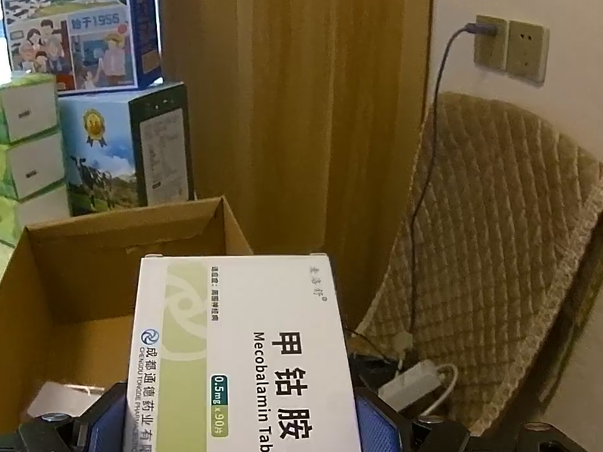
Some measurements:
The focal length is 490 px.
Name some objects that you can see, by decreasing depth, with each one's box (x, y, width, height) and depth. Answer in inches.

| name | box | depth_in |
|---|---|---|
| white power strip | [378, 360, 65, 52] | 29.2 |
| wall socket | [473, 14, 36, 58] | 25.8 |
| blue milk carton box | [58, 83, 136, 132] | 25.4 |
| wall socket | [505, 21, 44, 63] | 22.4 |

